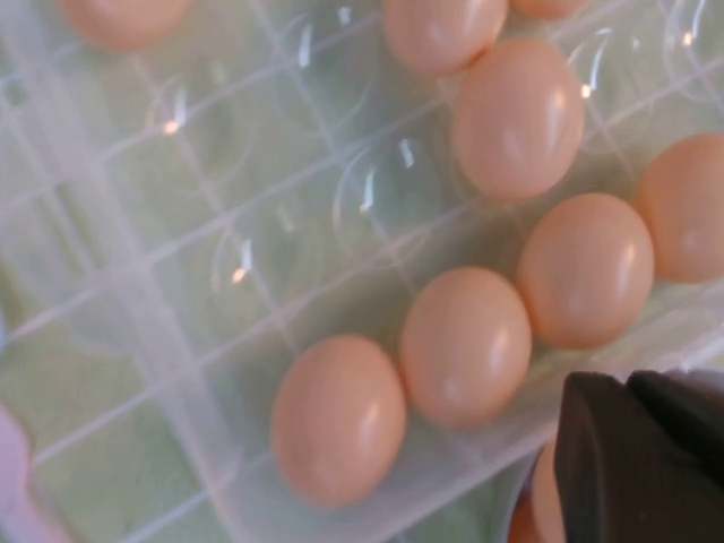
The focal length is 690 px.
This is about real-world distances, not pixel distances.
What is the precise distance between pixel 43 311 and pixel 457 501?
155 millimetres

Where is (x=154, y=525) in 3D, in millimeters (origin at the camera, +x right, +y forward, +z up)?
(-69, 228, -81)

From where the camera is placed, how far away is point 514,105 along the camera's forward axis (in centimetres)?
22.1

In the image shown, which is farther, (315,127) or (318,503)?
(315,127)

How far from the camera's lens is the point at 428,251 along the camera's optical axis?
250 mm

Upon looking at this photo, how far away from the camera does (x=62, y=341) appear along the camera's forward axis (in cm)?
23.3

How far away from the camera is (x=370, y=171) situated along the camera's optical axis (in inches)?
9.94

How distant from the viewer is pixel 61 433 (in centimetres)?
22.9

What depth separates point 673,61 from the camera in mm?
268

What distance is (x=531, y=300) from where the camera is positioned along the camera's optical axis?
23.0cm

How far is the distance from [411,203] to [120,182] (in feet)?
0.340

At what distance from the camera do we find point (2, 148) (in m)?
0.240

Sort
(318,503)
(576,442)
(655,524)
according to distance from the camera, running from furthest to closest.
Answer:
1. (318,503)
2. (576,442)
3. (655,524)

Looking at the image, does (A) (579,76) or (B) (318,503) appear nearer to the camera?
(B) (318,503)

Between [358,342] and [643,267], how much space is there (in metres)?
0.094

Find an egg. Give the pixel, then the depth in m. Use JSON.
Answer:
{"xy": [464, 345], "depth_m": 0.210}

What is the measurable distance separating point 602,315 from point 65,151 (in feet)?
0.623

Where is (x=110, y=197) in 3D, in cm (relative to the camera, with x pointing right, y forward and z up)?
(-8.9, 24.2, 2.8)
